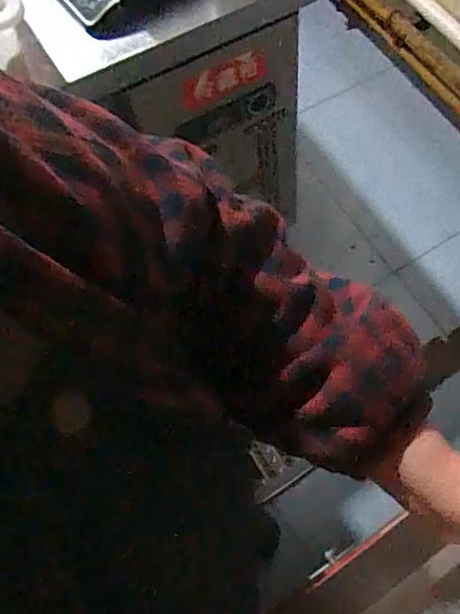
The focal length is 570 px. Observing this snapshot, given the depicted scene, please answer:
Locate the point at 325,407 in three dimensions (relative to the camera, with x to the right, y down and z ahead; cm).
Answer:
(5.5, 5.7, 31.1)

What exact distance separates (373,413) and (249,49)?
748 millimetres

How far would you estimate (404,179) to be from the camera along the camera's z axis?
1609 millimetres

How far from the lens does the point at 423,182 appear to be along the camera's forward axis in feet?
5.242

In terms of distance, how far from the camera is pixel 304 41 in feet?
5.462

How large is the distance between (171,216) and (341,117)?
1.490 metres

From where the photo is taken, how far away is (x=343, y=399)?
307 mm

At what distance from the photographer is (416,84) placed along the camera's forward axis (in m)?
1.599

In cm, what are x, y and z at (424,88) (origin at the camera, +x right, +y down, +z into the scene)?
(56.1, -62.0, 159.5)

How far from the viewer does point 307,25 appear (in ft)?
5.493

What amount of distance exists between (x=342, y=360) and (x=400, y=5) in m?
1.580

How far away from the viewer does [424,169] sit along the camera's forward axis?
1.614 m

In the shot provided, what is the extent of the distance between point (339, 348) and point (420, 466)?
8.0cm

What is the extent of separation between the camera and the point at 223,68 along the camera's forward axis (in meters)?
0.908

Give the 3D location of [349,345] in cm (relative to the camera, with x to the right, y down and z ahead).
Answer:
(6.7, 2.2, 30.6)

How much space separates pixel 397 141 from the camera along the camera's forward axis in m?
1.656
